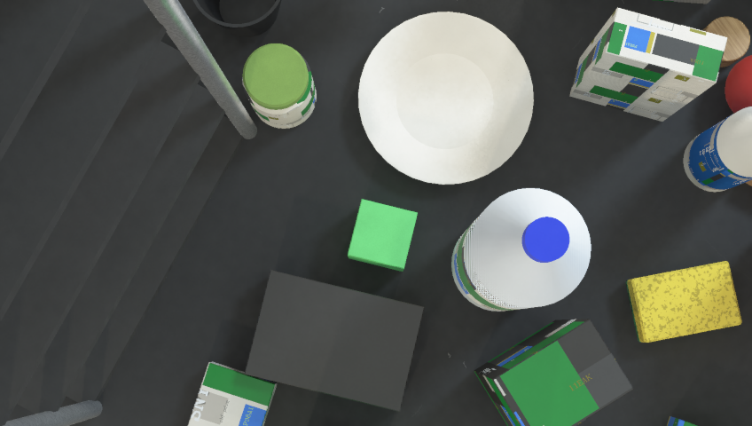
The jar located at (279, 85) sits 971 millimeters from the camera.
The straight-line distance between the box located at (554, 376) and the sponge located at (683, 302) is 212 millimeters.
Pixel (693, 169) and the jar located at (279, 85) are 390 millimeters apart.
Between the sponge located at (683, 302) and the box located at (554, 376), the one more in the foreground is the box.
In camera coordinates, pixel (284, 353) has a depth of 1003 millimeters.
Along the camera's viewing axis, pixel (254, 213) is 1059 millimeters out.
